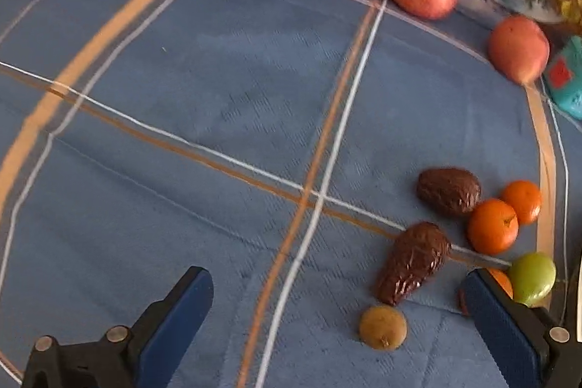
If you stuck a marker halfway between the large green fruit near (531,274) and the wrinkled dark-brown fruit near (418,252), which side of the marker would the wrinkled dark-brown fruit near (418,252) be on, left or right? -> left
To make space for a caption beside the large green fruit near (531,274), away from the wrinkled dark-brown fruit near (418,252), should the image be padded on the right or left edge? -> right
